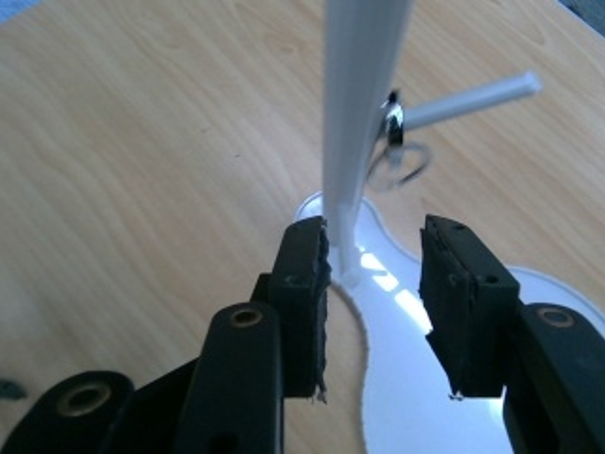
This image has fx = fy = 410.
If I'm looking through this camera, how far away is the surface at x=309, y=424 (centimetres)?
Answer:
24.2cm
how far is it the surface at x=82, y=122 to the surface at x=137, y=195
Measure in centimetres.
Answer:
7.5cm
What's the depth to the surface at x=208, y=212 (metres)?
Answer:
0.285m
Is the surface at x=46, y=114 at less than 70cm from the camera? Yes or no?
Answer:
Yes
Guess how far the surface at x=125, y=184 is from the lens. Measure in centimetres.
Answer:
29.5cm
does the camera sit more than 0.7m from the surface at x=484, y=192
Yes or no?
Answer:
No
